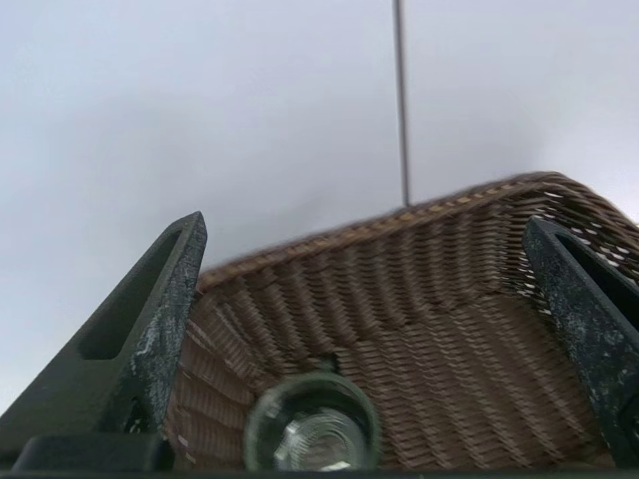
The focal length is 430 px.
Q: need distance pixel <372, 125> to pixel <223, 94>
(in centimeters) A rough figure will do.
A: 9
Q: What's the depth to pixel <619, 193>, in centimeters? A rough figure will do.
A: 35
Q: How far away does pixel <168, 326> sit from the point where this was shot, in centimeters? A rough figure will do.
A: 9
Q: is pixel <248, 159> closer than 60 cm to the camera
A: yes
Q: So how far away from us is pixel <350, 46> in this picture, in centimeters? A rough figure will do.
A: 22
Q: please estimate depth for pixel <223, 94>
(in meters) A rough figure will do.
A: 0.22
